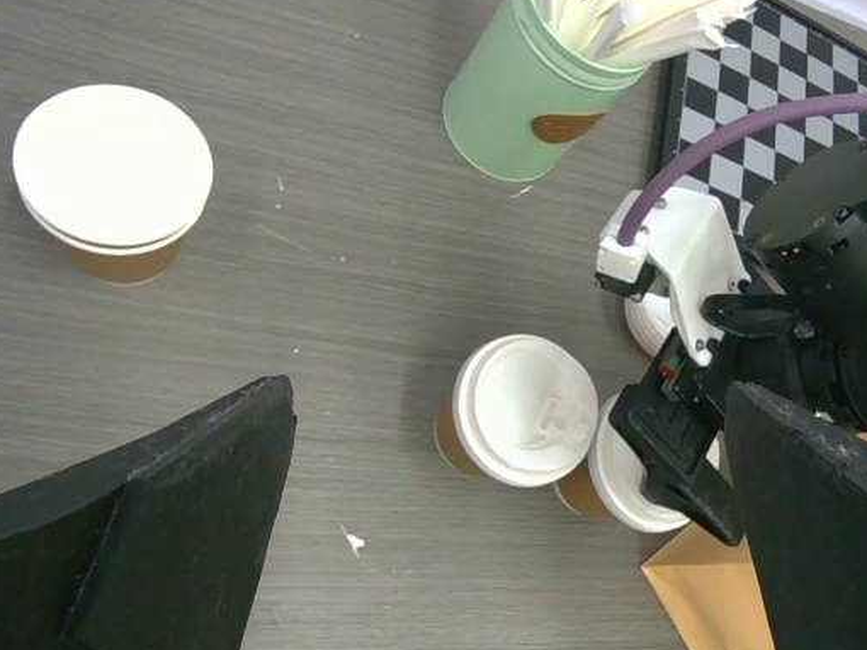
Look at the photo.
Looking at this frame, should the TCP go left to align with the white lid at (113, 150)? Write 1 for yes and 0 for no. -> 1
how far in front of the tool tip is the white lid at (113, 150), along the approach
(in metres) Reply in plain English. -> Along the tool axis, the white lid at (113, 150) sits beyond the tool tip by 0.214m.
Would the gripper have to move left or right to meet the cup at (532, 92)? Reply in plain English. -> Horizontally, the cup at (532, 92) is offset from the gripper to the right.
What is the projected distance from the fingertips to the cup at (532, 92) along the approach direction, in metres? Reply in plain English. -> Ignoring sideways offset, the cup at (532, 92) is ahead of the fingertips along the gripper's pointing direction by 0.341m.
